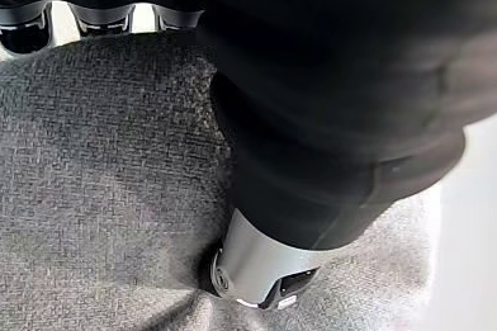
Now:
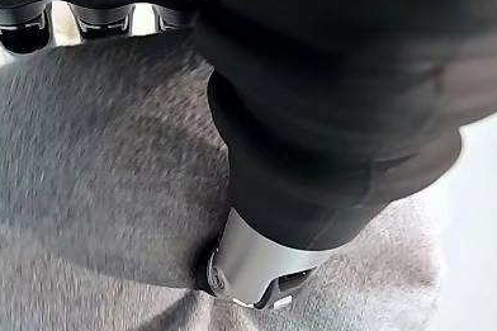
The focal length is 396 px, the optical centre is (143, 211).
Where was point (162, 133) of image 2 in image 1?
moved
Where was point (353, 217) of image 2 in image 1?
on the gripper
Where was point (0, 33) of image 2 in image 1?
on the gripper
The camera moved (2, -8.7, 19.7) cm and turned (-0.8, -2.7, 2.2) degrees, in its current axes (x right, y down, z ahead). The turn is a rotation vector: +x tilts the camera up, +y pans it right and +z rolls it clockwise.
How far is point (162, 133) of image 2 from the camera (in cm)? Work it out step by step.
Match in image 1: it moved, so can't triangulate
Estimated depth ≈ 8.7 cm
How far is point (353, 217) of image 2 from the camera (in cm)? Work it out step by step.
Match in image 1: it moves with the camera, so can't triangulate
Estimated depth ≈ 6.7 cm
